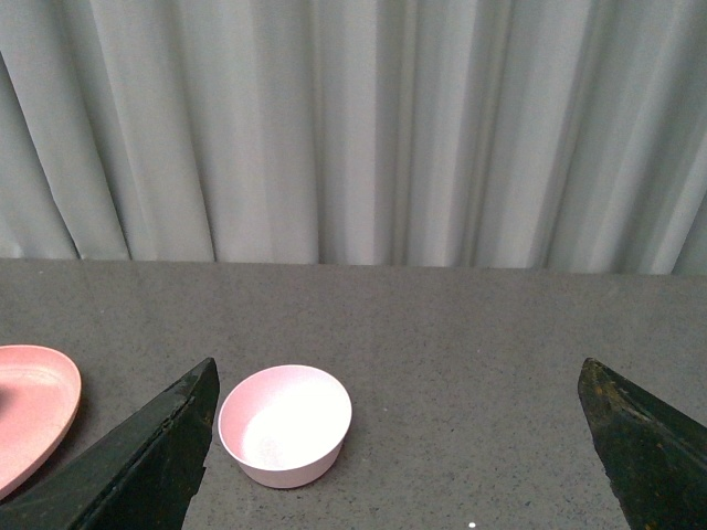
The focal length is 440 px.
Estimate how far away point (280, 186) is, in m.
0.657
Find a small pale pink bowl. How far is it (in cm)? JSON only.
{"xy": [285, 419], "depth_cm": 45.3}
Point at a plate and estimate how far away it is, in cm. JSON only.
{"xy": [40, 380], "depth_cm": 49.0}
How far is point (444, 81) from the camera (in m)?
0.598
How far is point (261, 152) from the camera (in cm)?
63.2
